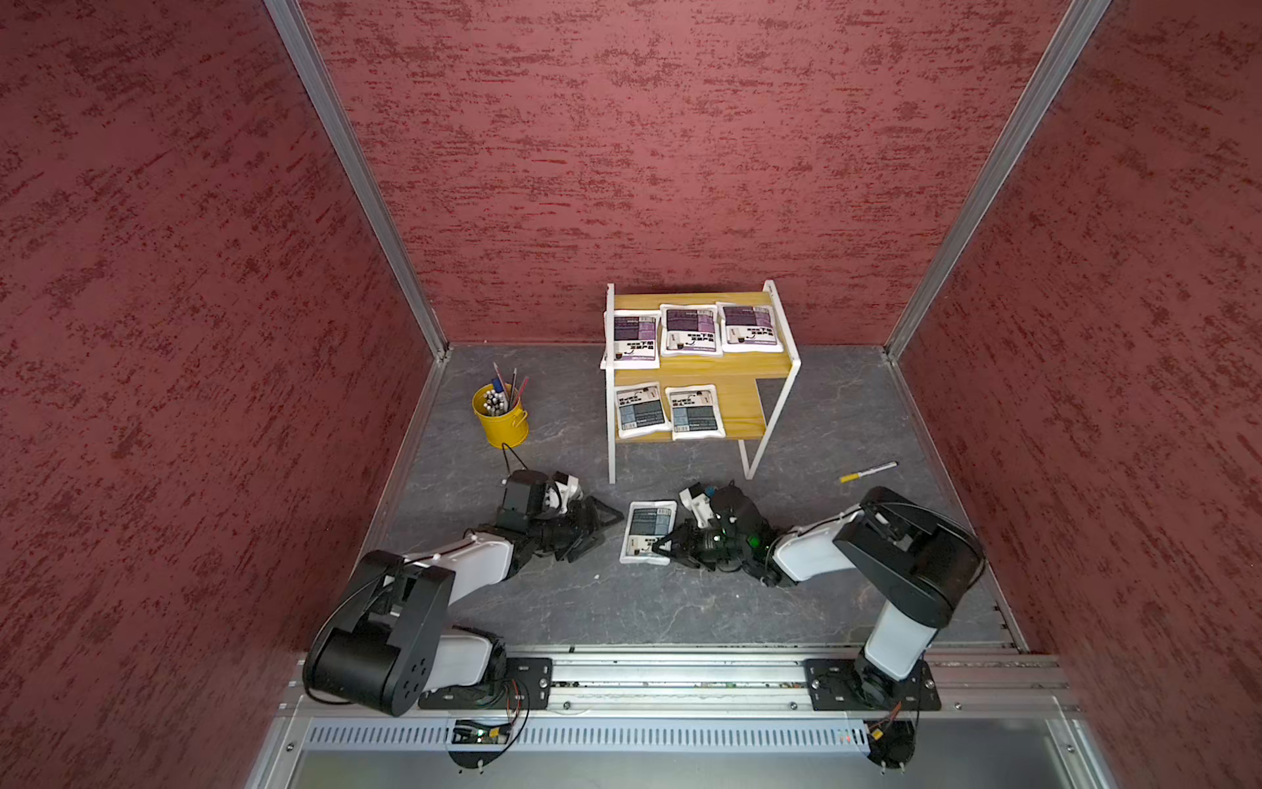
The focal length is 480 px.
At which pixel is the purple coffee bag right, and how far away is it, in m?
(636, 331), 0.770 m
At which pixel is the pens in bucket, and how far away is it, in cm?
(502, 397), 100.0 cm
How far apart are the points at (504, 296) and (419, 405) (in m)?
0.343
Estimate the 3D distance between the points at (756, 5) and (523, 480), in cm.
80.0
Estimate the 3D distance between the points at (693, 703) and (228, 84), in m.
1.104
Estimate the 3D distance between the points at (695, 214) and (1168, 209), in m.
0.692
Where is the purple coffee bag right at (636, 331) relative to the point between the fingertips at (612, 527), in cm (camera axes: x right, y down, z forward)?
4.7, -34.7, -10.7
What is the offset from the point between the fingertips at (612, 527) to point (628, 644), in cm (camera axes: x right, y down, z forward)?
3.2, 17.5, -7.6
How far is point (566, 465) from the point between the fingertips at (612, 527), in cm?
19.9
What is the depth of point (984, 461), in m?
0.945
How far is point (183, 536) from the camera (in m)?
0.579
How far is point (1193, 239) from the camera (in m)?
0.589
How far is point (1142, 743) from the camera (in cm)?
64.7
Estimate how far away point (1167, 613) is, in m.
0.617
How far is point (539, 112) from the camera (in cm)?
82.8
